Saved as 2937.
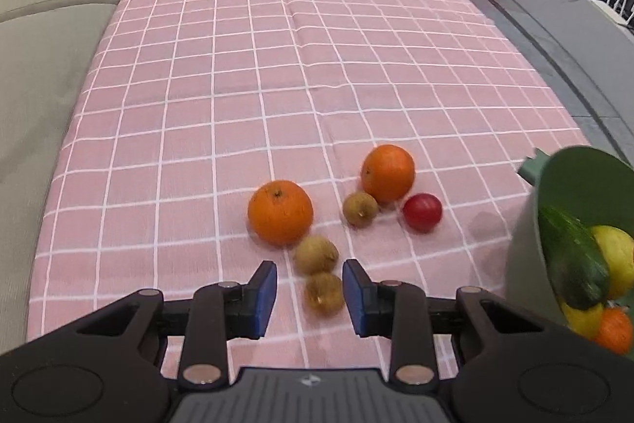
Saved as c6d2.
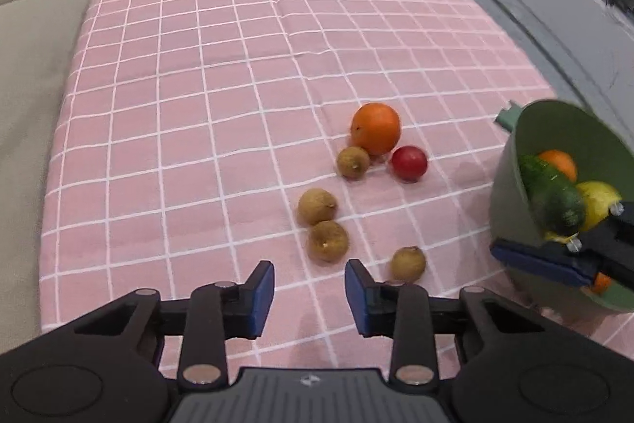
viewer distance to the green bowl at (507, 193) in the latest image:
0.222 m
